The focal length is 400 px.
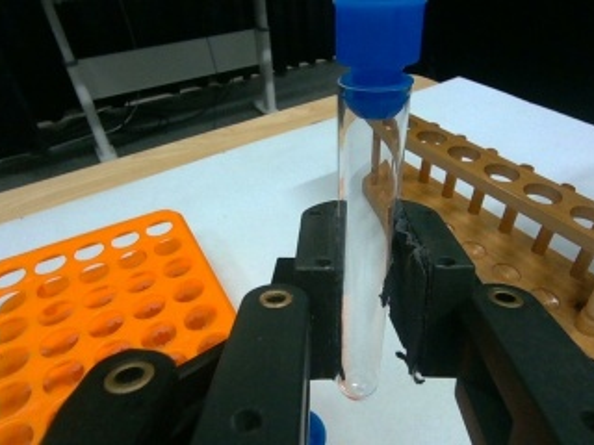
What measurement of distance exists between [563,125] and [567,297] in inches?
12.54

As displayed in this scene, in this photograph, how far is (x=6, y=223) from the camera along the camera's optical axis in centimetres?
37.9

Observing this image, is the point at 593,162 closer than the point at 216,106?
Yes

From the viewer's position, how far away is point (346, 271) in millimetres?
82

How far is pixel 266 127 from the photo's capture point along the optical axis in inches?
21.80

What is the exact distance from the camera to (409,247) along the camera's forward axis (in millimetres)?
82

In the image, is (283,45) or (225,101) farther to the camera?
(283,45)

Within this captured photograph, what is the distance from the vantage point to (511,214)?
0.300m

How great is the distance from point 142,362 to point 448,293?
5.2 centimetres

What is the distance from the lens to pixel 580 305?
252 millimetres

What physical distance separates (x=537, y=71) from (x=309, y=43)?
1.678 meters

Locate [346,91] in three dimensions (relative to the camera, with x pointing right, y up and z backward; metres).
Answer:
(0.008, 0.021, -0.064)

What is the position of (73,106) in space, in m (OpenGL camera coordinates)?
(-1.048, 0.547, -1.978)

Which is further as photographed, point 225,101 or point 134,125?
point 225,101

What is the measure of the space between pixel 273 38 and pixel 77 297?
231.9 centimetres

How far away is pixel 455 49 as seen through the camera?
48.48 inches

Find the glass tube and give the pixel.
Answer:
(362, 230)

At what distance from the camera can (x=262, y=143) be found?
475 mm
